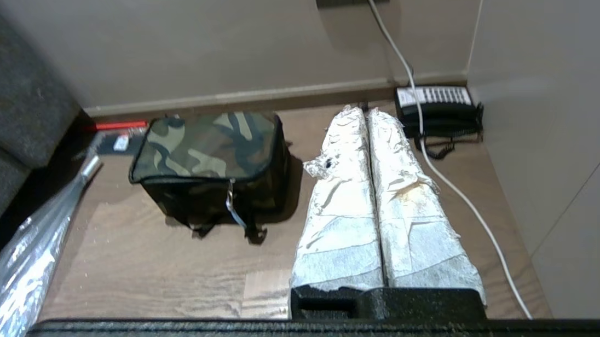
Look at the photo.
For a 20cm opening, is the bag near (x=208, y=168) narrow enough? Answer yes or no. No.
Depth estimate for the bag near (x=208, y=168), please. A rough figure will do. Around 74cm.
